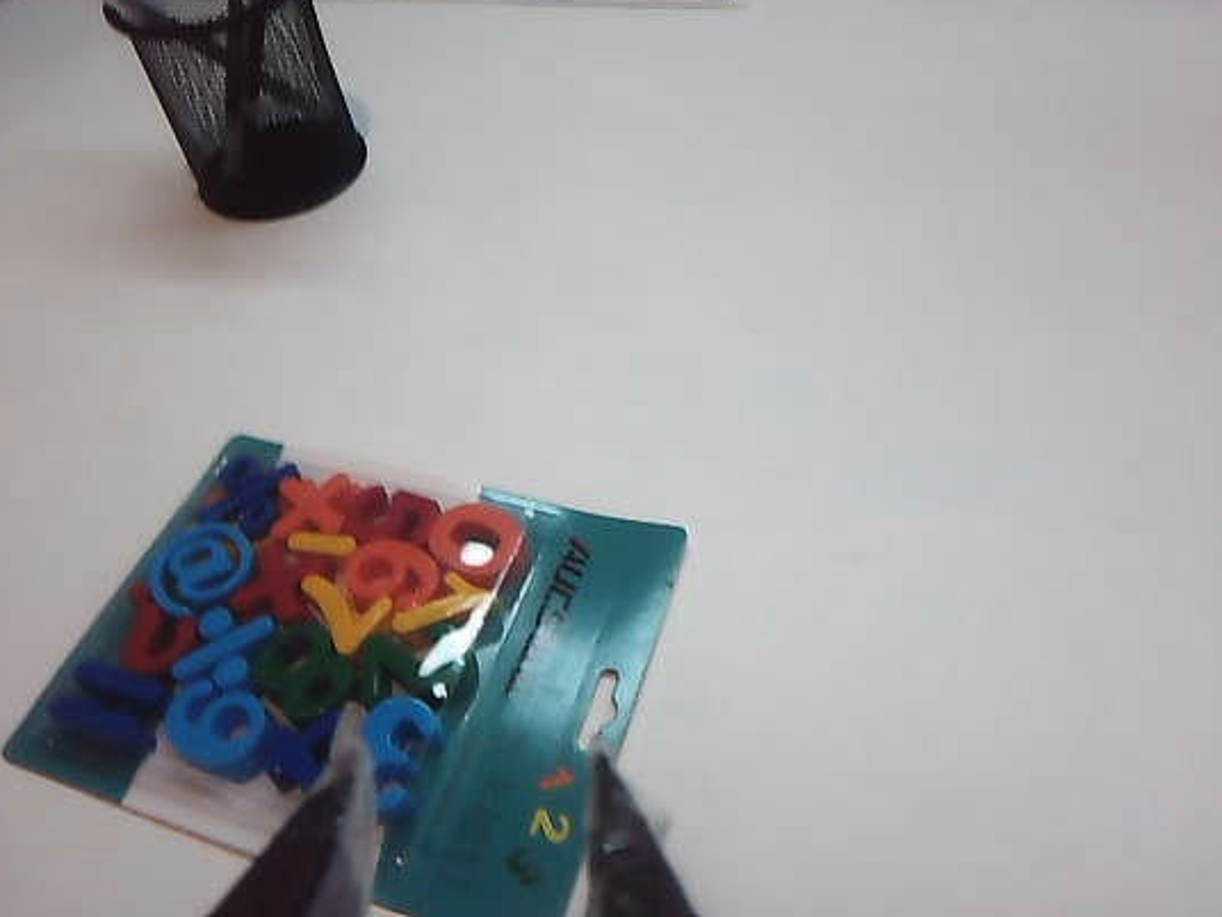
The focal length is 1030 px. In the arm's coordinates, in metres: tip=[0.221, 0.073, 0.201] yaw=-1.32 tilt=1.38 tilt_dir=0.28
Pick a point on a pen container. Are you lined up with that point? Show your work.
Pen container: at (245, 78)
Where the gripper would land if lowered vertically: below the picture
Offset right in the picture: about -0.153 m
Offset up in the picture: about 0.361 m
Picture right, in the arm's axes = (cos(yaw), sin(yaw)) = (cos(-1.32), sin(-1.32)) = (0.248, -0.969)
Picture up, in the arm's axes = (-sin(yaw), cos(yaw)) = (0.969, 0.248)
Move = offset right * picture right + offset up * picture up = -0.153 * (0.248, -0.969) + 0.361 * (0.969, 0.248) = (0.312, 0.238) m
New position = tip + move = (0.221, 0.073) + (0.312, 0.238) = (0.533, 0.311) m
Length of the move = sqrt(0.312^2 + 0.238^2) = 0.392 m
Lined up (within 0.02 m)? 0.392 >= 0.02, so no
